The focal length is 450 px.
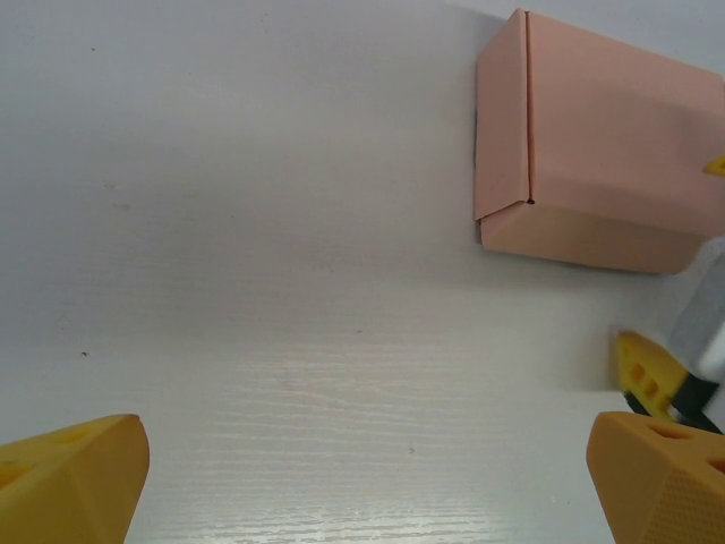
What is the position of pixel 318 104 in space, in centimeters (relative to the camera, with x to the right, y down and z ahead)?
(-2.0, -8.4, 22.2)

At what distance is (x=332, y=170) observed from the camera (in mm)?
219

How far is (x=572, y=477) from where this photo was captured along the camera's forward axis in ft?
0.78

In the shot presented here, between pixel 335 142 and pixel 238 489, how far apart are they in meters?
0.16

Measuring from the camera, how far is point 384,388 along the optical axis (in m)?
0.21

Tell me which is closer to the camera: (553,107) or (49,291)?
(49,291)

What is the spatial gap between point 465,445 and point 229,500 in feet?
0.37

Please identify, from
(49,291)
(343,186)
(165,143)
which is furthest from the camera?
(343,186)

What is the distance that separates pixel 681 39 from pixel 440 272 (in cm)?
27.3

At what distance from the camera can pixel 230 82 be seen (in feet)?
0.69

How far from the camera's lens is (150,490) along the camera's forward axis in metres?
0.17

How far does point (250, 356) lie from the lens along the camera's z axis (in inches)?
7.61

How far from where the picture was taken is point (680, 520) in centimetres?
6.8

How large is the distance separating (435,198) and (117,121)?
0.15 m

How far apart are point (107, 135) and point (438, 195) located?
159 millimetres

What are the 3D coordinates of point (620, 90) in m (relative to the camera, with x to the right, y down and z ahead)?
(0.130, -0.090, 0.219)

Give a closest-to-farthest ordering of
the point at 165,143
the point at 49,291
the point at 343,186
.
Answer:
the point at 49,291, the point at 165,143, the point at 343,186

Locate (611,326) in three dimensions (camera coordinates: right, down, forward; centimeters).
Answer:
(14.8, 3.2, 25.9)

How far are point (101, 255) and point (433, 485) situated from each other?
0.18 metres

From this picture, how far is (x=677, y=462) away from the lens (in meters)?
0.07

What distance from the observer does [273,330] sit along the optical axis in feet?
0.65

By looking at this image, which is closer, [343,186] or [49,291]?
[49,291]
